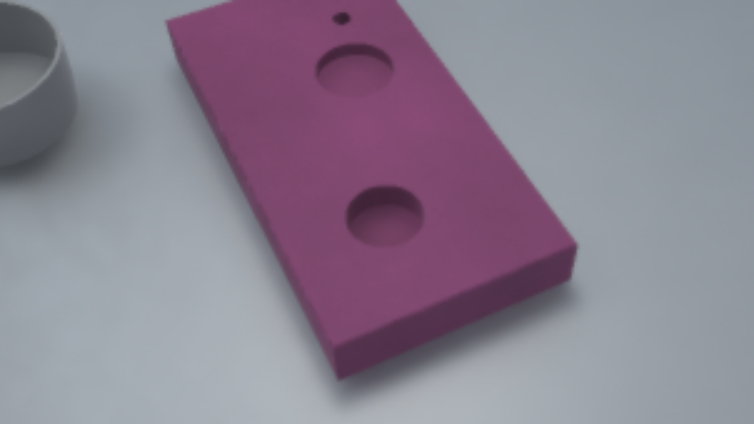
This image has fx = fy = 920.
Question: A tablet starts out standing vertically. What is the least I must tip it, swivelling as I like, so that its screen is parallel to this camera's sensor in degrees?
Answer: 51

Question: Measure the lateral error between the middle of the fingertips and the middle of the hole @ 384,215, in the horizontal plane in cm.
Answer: 10.9

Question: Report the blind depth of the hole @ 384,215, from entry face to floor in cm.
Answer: 0.8

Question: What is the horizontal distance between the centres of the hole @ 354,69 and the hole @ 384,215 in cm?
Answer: 5.3

